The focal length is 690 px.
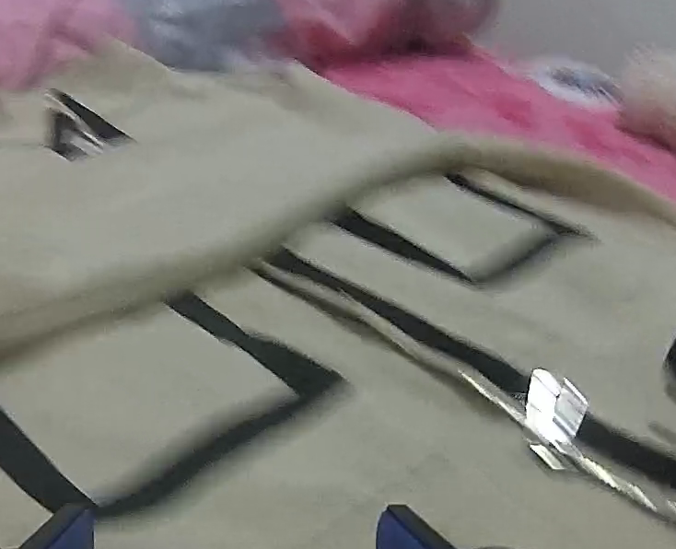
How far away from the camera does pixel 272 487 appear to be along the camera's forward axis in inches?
7.88

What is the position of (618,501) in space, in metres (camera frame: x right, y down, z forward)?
(0.094, 0.071, 0.204)

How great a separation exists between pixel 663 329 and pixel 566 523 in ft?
0.458

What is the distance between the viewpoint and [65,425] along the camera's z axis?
0.718 ft

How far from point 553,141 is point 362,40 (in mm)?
271

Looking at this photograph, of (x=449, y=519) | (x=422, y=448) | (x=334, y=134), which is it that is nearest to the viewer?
(x=449, y=519)

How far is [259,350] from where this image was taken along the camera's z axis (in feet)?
0.881

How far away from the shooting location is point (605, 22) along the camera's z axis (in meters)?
1.517

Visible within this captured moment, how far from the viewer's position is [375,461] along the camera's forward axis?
21.4cm

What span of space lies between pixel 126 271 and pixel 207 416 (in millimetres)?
101

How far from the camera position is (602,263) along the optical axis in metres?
0.346

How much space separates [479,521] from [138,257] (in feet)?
0.643

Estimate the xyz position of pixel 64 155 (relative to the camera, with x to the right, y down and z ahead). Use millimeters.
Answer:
(-190, -89, 456)

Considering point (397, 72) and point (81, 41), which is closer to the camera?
point (81, 41)

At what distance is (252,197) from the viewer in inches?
14.73

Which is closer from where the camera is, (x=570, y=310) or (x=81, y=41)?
(x=570, y=310)

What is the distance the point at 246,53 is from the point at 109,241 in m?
0.377

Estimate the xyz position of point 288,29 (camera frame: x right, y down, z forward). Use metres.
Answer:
(-0.043, -0.249, 0.664)

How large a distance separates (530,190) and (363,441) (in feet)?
0.935

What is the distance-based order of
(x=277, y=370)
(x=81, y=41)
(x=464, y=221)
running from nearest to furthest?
(x=277, y=370)
(x=464, y=221)
(x=81, y=41)

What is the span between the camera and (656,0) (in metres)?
1.407

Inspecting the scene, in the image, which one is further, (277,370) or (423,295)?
(423,295)

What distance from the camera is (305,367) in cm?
25.9
